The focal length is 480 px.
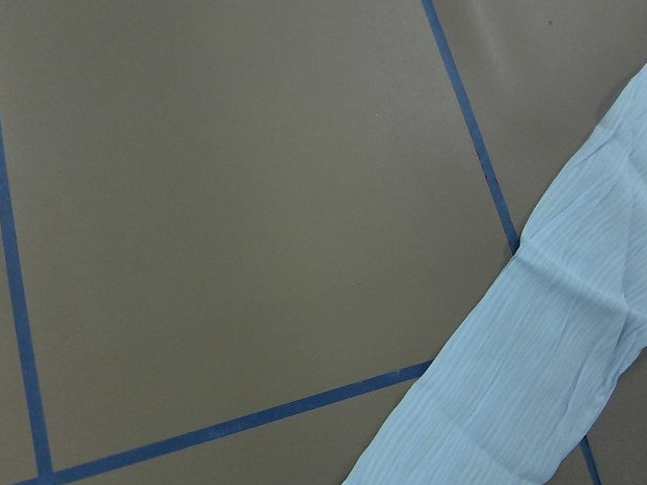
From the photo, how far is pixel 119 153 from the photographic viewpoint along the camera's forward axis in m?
0.40

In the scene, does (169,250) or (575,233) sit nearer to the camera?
(169,250)

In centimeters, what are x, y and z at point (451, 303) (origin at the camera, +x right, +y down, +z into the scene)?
(10.7, 5.1, 40.2)

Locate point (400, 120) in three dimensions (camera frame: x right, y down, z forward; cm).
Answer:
(6.9, -11.0, 43.6)

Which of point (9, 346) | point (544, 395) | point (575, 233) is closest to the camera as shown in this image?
point (9, 346)

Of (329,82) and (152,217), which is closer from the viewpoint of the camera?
(152,217)

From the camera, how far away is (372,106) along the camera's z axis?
1.432 ft

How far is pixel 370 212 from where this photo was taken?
0.41 m

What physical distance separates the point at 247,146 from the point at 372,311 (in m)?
0.17

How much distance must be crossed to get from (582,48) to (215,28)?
35.7 centimetres

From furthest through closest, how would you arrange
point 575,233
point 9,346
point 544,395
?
point 575,233, point 544,395, point 9,346

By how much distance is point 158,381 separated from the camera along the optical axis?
36.3 centimetres

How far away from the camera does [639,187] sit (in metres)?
0.45

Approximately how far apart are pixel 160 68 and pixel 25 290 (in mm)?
213

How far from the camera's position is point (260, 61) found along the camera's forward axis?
0.43m

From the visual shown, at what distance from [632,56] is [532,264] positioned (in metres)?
0.26

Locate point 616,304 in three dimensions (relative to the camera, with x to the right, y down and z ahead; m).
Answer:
(0.254, 0.054, 0.415)

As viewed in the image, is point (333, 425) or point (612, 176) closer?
point (333, 425)

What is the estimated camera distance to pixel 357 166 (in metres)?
0.42

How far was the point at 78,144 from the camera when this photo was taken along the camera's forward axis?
398 mm

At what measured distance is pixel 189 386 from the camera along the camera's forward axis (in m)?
0.36

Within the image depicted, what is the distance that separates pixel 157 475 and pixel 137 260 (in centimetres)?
16.0

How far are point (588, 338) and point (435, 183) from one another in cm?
18.4
